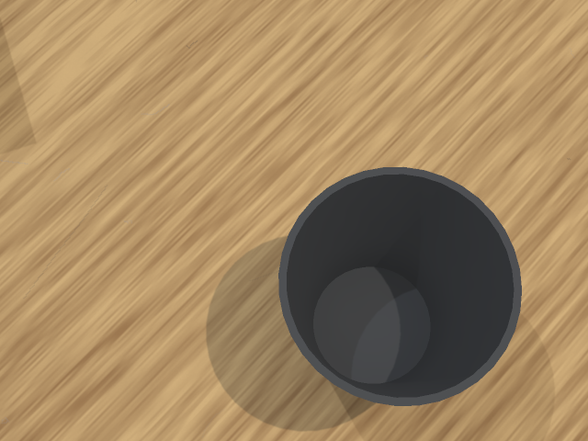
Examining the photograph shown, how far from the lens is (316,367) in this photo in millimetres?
299

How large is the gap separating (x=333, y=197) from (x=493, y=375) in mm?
143

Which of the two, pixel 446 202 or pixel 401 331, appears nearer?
pixel 446 202

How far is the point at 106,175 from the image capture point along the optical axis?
42.9 centimetres

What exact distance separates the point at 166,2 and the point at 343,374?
0.224 meters

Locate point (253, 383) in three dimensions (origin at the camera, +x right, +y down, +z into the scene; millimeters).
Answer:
(-20, 79, 400)

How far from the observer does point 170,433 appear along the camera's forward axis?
0.393 metres

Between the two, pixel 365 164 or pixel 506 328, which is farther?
pixel 365 164

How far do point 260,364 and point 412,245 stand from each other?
95 mm

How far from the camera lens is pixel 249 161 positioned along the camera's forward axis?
432 mm

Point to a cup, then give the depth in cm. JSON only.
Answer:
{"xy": [400, 286], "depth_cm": 41.0}

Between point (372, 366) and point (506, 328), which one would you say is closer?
point (506, 328)

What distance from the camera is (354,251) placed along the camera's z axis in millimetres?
389

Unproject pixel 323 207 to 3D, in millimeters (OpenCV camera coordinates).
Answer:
(12, -5, 322)

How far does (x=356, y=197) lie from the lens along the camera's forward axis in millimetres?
332

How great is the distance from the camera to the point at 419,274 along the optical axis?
1.301ft

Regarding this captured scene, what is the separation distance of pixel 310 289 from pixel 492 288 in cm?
8.7

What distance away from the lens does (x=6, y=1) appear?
1.496 ft
